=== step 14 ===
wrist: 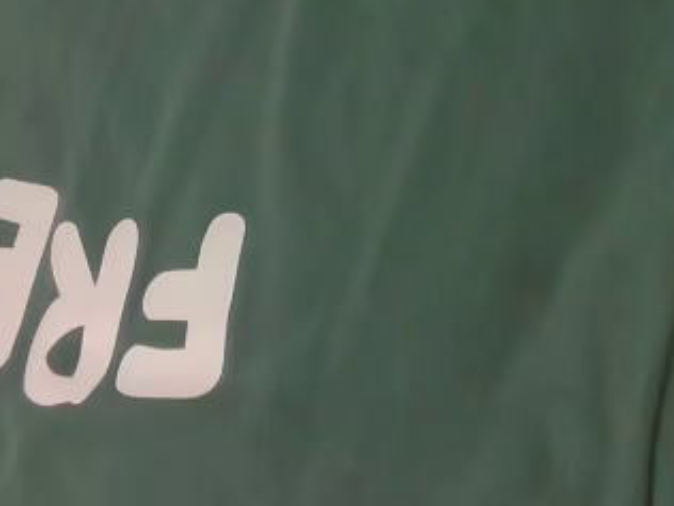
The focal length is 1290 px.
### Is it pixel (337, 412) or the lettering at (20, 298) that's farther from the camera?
The lettering at (20, 298), it's more distant.

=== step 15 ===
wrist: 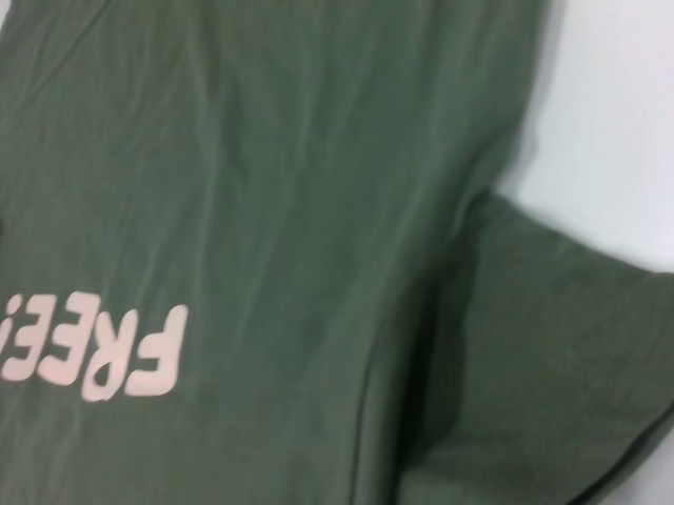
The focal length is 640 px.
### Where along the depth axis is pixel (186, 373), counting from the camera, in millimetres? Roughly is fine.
314 millimeters.

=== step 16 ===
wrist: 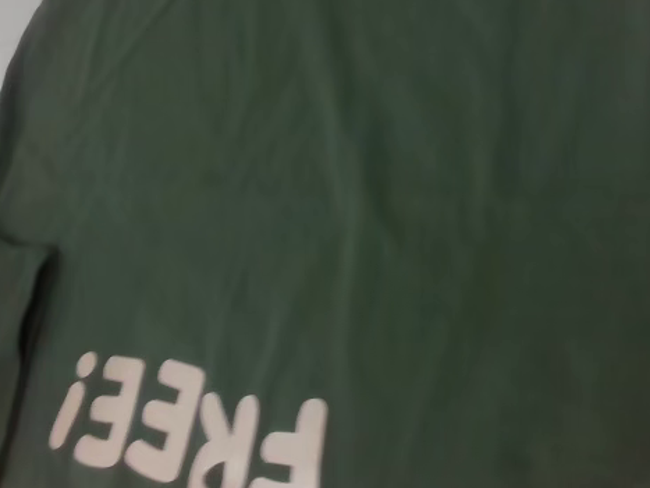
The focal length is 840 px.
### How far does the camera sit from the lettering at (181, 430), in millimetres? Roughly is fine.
Close to 383 millimeters.

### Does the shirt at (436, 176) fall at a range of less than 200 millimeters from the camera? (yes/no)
No

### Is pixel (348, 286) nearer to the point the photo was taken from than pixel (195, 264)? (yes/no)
Yes

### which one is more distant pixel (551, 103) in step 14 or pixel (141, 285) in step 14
Pixel (141, 285) in step 14 is the farther one.

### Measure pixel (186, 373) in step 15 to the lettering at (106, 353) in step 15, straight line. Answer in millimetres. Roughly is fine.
Around 64 millimeters, point to point.

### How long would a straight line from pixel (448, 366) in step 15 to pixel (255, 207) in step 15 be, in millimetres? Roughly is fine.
It's about 140 millimeters.

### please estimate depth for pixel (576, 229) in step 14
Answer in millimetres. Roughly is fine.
257 millimeters.

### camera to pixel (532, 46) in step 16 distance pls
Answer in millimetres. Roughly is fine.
Close to 343 millimeters.

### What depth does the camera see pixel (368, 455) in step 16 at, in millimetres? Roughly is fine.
Estimated at 321 millimeters.

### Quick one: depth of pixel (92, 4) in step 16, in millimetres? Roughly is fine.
The camera is 566 millimeters from pixel (92, 4) in step 16.

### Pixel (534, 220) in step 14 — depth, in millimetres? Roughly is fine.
It's roughly 264 millimeters from the lens.

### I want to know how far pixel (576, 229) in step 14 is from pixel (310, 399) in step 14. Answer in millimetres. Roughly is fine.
Looks like 72 millimeters.

